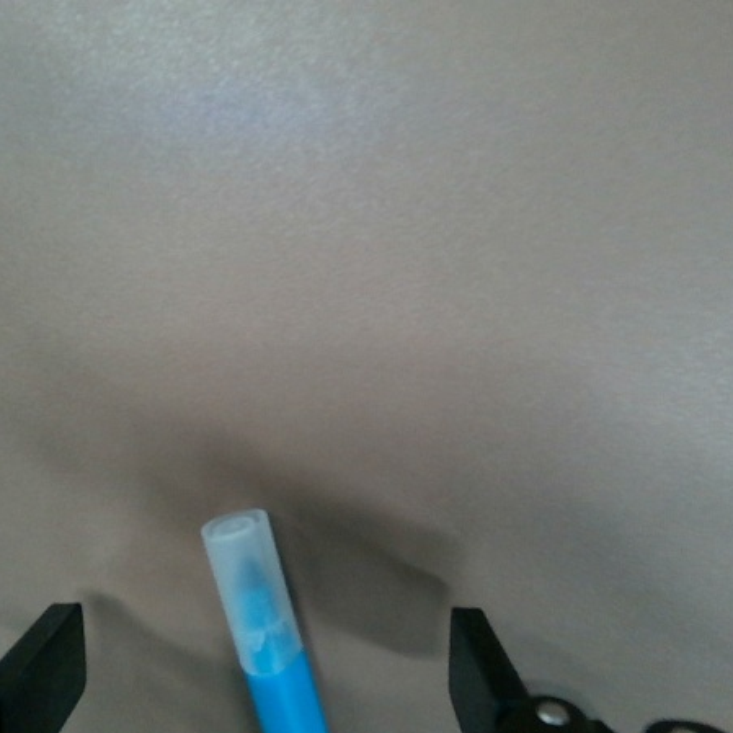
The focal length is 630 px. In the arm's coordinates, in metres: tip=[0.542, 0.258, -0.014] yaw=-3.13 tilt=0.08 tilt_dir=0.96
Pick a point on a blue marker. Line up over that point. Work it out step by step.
Blue marker: pixel (278, 684)
Where the gripper would land: (274, 624)
Gap right in the picture ≈ 0.003 m
Gap up in the picture ≈ -0.005 m
Picture right, in the arm's axes = (cos(yaw), sin(yaw)) = (cos(-3.13), sin(-3.13)) = (-1.000, -0.012)
Picture up, in the arm's axes = (-sin(yaw), cos(yaw)) = (0.012, -1.000)
Move = gap right × picture right + gap up × picture up = 0.003 × (-1.000, -0.012) + (-0.005) × (0.012, -1.000) = (-0.003, 0.005) m
Target = tip + move = (0.542, 0.258) + (-0.003, 0.005) = (0.539, 0.263) m
Length of the move = √((-0.003)² + 0.005²) = 0.006 m
Lined up already (within 0.02 m)? 0.006 < 0.02, so yes
